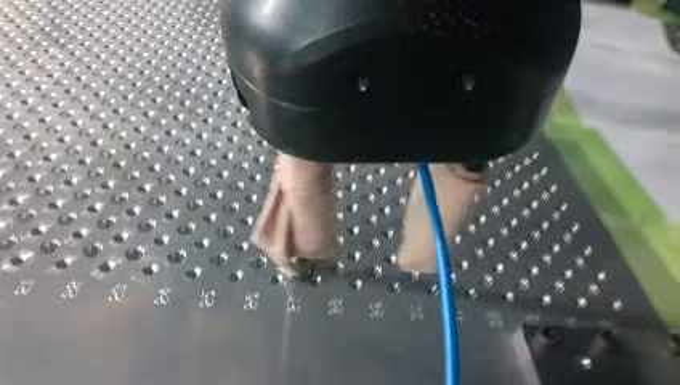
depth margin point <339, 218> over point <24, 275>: 6 cm
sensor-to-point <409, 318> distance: 24 cm
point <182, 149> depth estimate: 32 cm
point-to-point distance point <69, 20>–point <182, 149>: 24 cm
